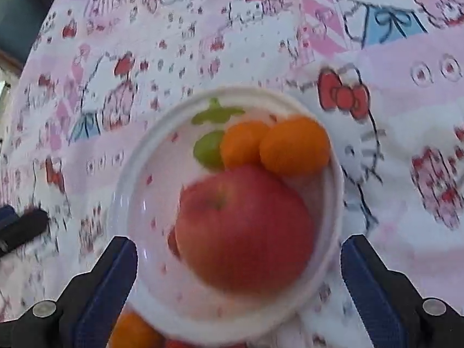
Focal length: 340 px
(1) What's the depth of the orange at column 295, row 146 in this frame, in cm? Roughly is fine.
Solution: 19 cm.
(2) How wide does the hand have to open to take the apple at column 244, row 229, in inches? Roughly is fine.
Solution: Maybe 3 in.
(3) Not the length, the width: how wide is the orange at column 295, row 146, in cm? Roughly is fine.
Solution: 4 cm or so.
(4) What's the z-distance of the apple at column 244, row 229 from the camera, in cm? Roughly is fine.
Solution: Roughly 17 cm.
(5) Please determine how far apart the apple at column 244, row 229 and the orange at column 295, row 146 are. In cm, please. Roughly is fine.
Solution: Just about 6 cm.
